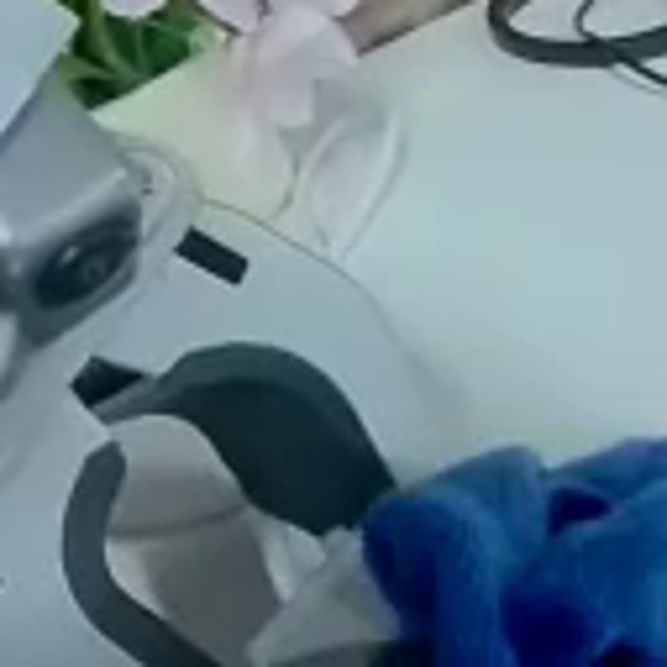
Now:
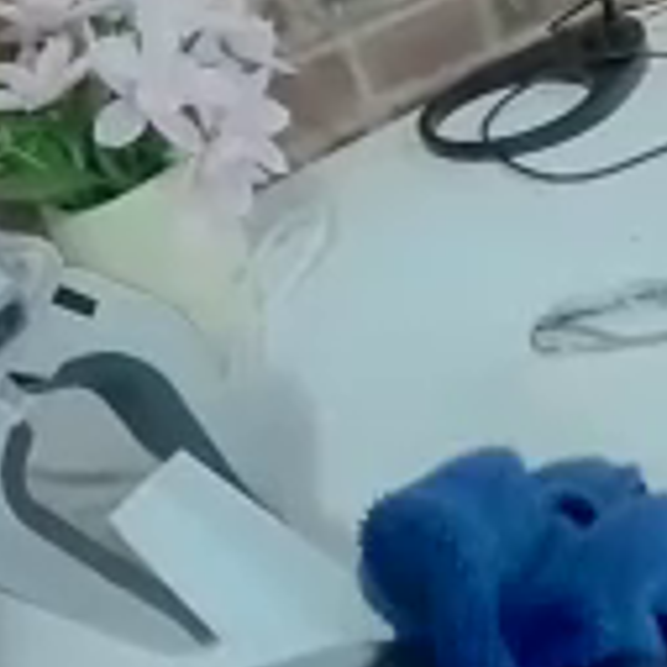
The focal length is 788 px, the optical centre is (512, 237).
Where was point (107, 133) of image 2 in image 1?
out of view
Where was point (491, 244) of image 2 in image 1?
[651, 174]
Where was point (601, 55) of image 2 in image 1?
out of view
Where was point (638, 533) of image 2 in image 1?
on the gripper
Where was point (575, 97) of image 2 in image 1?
out of view
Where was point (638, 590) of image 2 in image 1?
on the gripper
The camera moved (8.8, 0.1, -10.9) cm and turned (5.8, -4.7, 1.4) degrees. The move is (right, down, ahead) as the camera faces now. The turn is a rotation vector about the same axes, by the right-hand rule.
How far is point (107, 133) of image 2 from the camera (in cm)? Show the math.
Same point in image 1: out of view, so can't triangulate
Depth: about 35.2 cm
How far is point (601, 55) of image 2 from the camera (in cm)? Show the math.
Same point in image 1: out of view, so can't triangulate
Depth: about 57.6 cm
